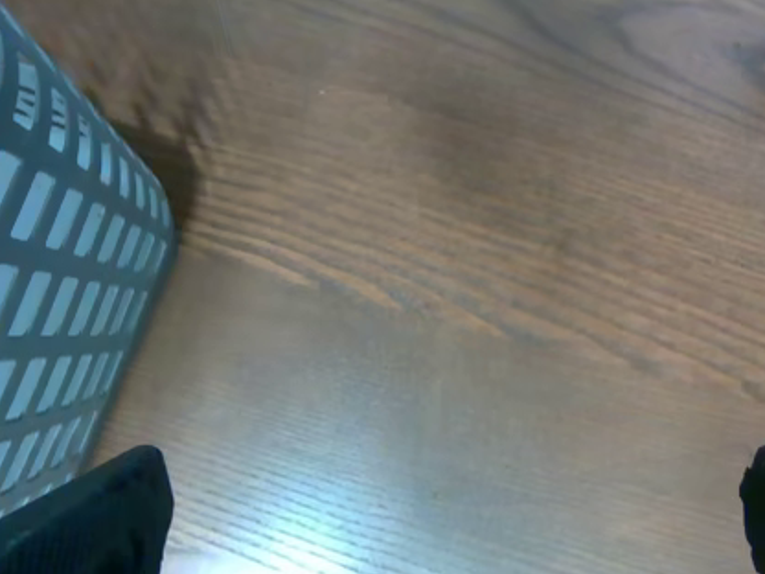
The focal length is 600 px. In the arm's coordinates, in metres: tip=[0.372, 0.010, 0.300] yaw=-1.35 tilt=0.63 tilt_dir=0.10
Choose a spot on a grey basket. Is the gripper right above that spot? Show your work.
Grey basket: pixel (15, 223)
Spot straight below the gripper: (407, 397)
Gap right in the image ~ -0.142 m
Gap up in the image ~ 0.067 m
Image right, in the arm's axes = (cos(yaw), sin(yaw)) = (cos(-1.35), sin(-1.35)) = (0.219, -0.976)
Image up, in the arm's axes = (-sin(yaw), cos(yaw)) = (0.976, 0.219)
Move = gap right * image right + gap up * image up = -0.142 * (0.219, -0.976) + 0.067 * (0.976, 0.219) = (0.034, 0.153) m
Target = tip + move = (0.372, 0.010) + (0.034, 0.153) = (0.406, 0.163) m
Distance to move = sqrt(0.034**2 + 0.153**2) = 0.157 m
Lined up (within 0.02 m)? 0.157 >= 0.02, so no
